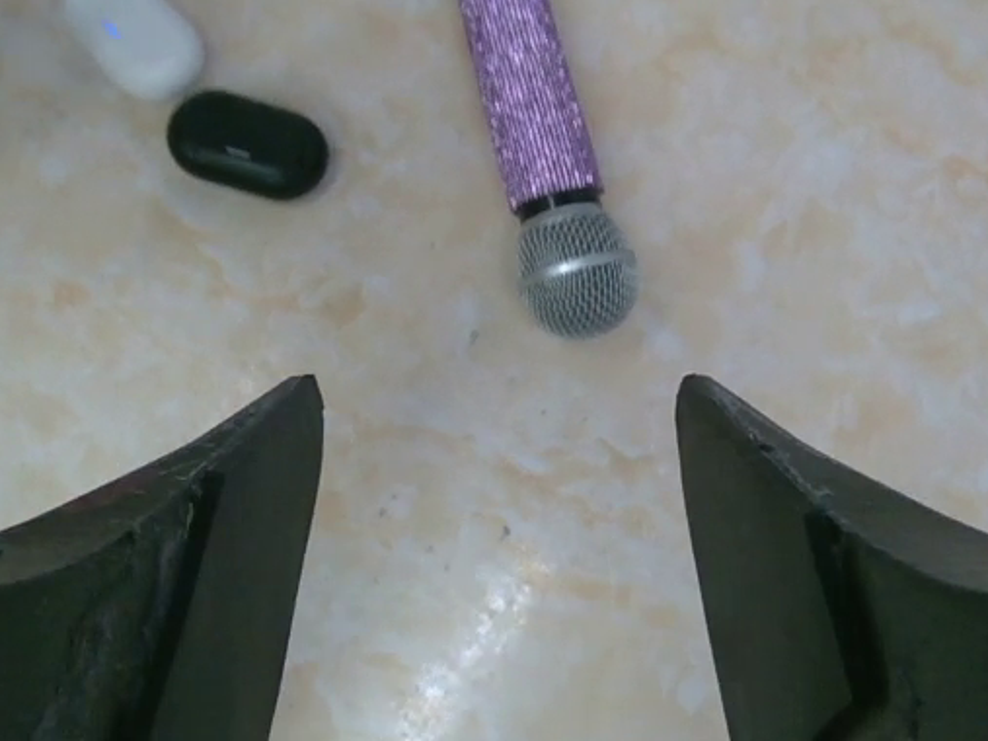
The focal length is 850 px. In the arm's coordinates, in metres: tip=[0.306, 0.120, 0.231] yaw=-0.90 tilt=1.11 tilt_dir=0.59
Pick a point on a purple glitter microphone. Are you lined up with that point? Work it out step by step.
Purple glitter microphone: pixel (575, 262)
Where the gripper would land if lowered straight down: (424, 443)
Offset right in the picture ≈ 0.054 m
Offset up in the picture ≈ 0.068 m
Picture right, in the arm's axes = (cos(yaw), sin(yaw)) = (cos(-0.90), sin(-0.90)) = (0.622, -0.783)
Picture up, in the arm's axes = (-sin(yaw), cos(yaw)) = (0.783, 0.622)
Move = offset right · picture right + offset up · picture up = 0.054 · (0.622, -0.783) + 0.068 · (0.783, 0.622) = (0.087, 0.000) m
Target = tip + move = (0.306, 0.120) + (0.087, 0.000) = (0.393, 0.120) m
Length of the move = √(0.087² + 0.000²) = 0.087 m
Lined up (within 0.02 m)? 0.087 ≥ 0.02, so no
